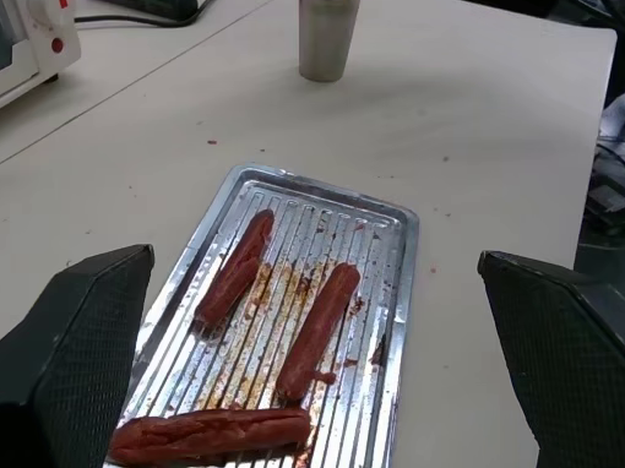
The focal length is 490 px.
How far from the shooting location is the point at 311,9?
1.427 ft

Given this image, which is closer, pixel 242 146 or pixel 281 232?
pixel 281 232

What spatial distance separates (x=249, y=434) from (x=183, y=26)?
498mm

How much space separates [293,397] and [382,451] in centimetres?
4.9

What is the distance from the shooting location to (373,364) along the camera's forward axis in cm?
26.4

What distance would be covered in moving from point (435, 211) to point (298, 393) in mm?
183

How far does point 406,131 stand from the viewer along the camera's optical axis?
1.417 feet

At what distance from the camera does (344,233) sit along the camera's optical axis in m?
0.33

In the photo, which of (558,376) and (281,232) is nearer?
(558,376)

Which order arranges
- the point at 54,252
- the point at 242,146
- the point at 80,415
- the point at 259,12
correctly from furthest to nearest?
the point at 259,12 > the point at 242,146 > the point at 54,252 > the point at 80,415

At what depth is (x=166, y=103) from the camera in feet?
1.44

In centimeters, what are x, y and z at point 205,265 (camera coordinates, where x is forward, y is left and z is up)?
(29.7, 6.8, -2.0)

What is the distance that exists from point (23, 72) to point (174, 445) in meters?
0.33

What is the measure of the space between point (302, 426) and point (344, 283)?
3.46 inches

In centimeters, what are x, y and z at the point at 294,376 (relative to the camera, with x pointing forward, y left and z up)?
(24.2, 0.9, -7.2)

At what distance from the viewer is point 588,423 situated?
0.230ft

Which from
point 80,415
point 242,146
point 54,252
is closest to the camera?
point 80,415

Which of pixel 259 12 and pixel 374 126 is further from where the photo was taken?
pixel 259 12

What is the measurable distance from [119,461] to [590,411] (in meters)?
0.20

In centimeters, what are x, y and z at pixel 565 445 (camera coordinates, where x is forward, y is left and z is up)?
(7.5, -3.9, -3.2)

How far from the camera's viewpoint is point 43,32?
0.38 meters

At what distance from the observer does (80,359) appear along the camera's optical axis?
65 millimetres

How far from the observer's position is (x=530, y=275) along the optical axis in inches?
3.42
